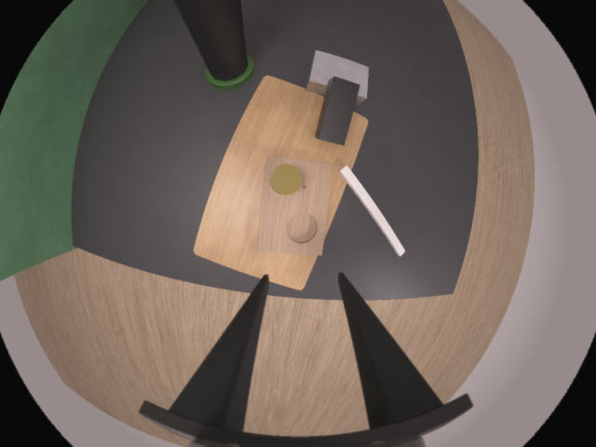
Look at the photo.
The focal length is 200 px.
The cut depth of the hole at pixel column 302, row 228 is 0.8 cm.
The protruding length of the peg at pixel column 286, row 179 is 3.7 cm.
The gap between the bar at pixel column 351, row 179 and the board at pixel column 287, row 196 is 1.6 cm.
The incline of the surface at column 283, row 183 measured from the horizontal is 0 degrees.
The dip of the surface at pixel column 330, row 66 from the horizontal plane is 0 degrees.
